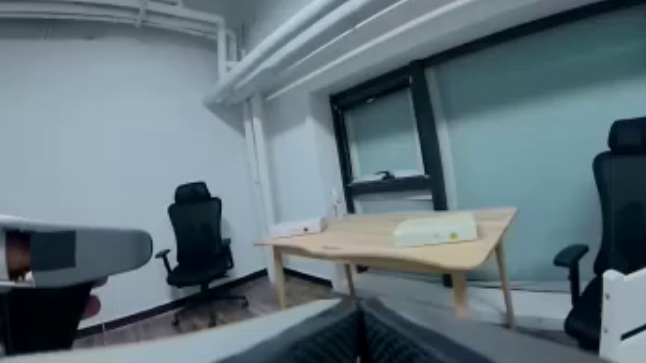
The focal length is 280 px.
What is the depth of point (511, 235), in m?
1.764
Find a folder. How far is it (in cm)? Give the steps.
Location: (434, 229)
Endpoints: (393, 234), (476, 224)
Apparent size = √((476 − 393)² + (234 − 224)²) = 84 px
Real size ≈ 32.9 cm
Depth = focal length × real size / apparent size = 280 × 32.9 / 84 = 109.7 cm
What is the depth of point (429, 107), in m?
2.013
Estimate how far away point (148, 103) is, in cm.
235.7
